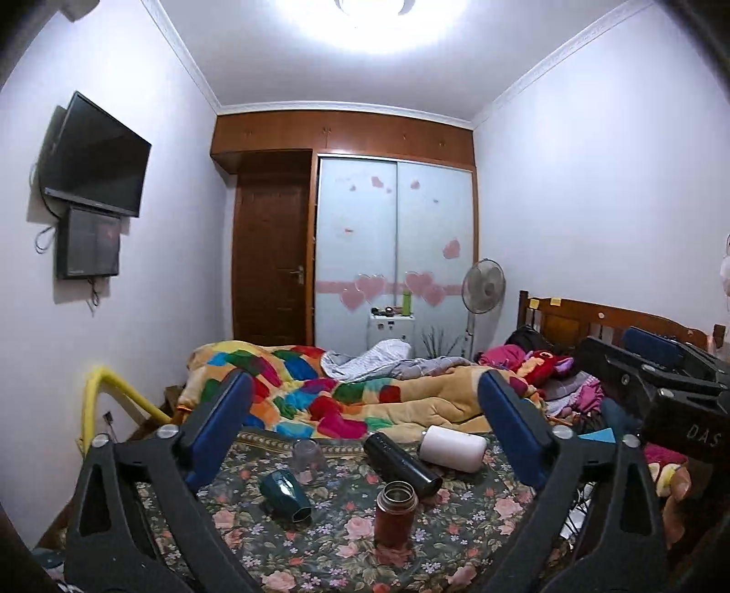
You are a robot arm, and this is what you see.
Which one is less deep in the scene, the black flask at (402, 464) or the headboard at (594, 324)? Answer: the black flask
Need depth of the spot at (526, 325) from the camera. I need it in m. Answer: roughly 1.566 meters
How far does the camera sit from the fan at (484, 292)? I need it in m. Answer: roughly 1.996 meters
